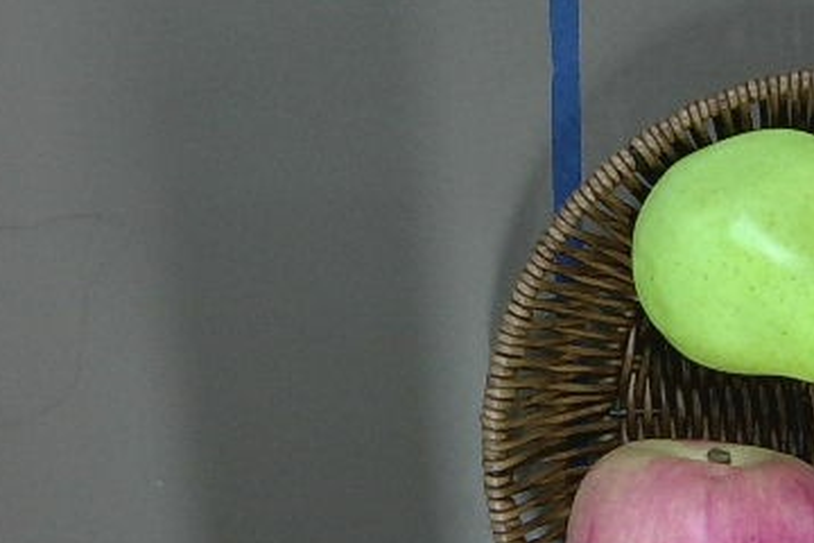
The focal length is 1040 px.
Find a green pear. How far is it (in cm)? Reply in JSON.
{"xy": [772, 272], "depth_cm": 29.2}
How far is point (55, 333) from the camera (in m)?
0.365
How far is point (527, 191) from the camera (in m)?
0.362
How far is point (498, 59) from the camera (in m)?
0.361
